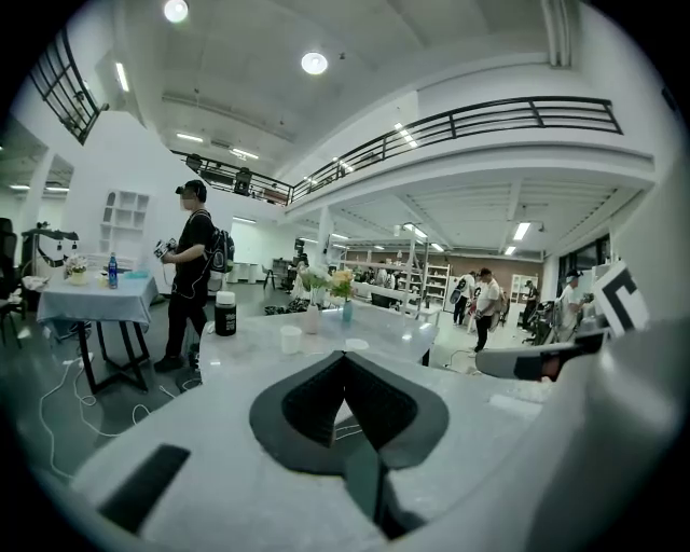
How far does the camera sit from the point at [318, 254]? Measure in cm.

The point at [318, 254] sits about 357.7 centimeters away.

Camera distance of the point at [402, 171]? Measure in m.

Its depth is about 2.141 meters.

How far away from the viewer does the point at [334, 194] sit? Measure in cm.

Its depth is about 334.6 centimeters.

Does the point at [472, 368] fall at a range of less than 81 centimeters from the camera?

No.

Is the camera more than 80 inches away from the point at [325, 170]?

Yes.

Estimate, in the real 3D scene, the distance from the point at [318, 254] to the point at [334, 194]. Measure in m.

Estimated: 1.375 meters.

